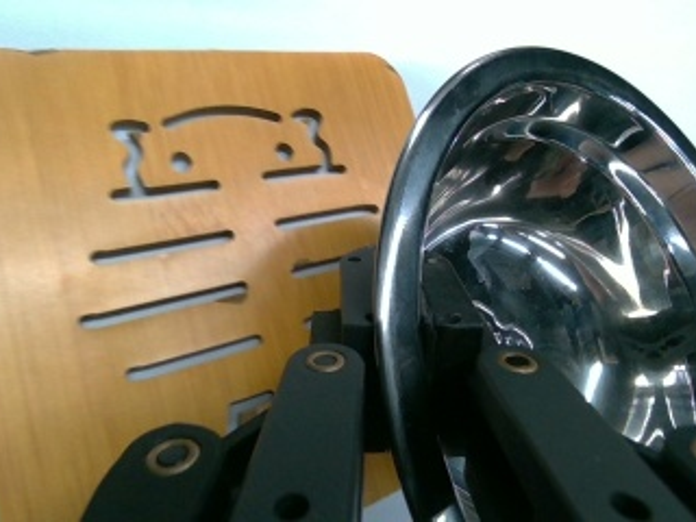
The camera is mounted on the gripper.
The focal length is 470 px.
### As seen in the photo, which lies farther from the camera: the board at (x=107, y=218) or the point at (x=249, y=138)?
point at (x=249, y=138)

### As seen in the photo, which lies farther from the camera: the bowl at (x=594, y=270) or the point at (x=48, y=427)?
bowl at (x=594, y=270)

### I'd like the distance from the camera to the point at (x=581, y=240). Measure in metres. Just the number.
0.168

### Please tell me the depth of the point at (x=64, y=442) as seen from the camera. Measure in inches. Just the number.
4.2

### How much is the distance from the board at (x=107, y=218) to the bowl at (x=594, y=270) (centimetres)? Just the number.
15.9

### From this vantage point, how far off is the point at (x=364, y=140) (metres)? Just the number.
0.163

